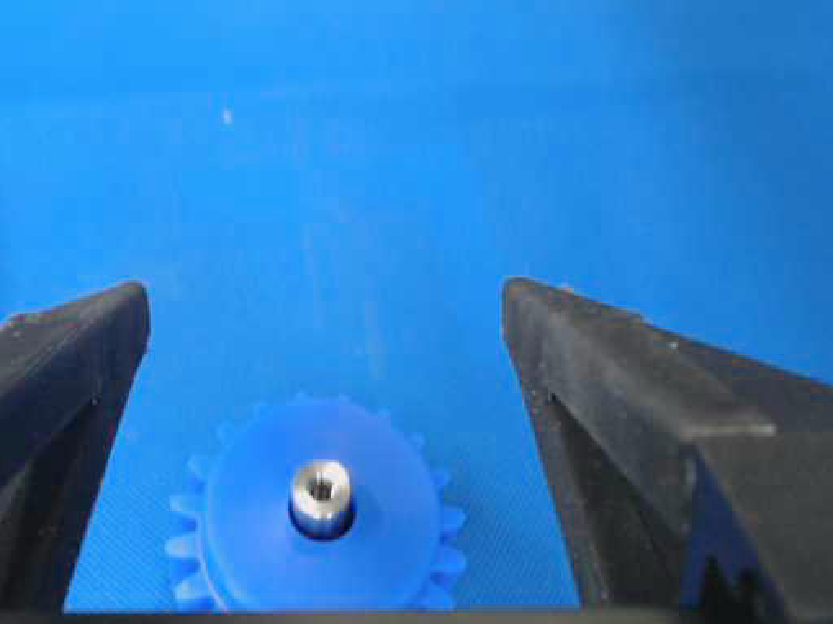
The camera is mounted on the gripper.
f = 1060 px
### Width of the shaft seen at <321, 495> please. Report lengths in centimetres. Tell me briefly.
Measured across, the shaft seen at <321, 495> comes to 1.2 cm.

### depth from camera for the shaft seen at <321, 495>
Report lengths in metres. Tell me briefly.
Looking through the camera, the shaft seen at <321, 495> is about 0.204 m away.

